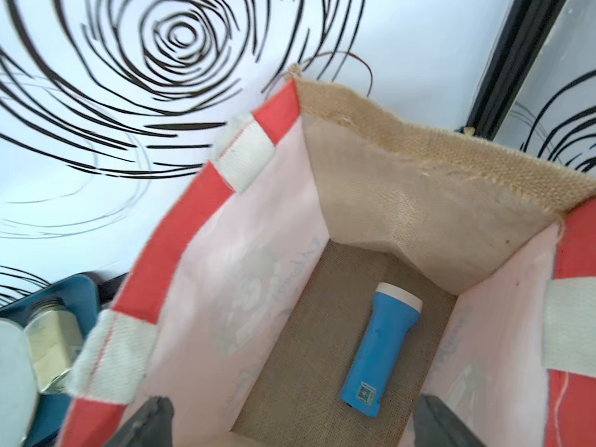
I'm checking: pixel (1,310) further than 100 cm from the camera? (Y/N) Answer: N.
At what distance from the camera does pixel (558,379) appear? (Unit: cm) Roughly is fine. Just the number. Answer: 14
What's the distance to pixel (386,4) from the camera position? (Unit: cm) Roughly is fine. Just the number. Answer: 28
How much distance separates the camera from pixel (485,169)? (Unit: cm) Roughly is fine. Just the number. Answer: 18
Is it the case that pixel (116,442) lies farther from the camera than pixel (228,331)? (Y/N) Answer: N.
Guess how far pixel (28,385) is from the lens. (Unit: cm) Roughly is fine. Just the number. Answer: 39
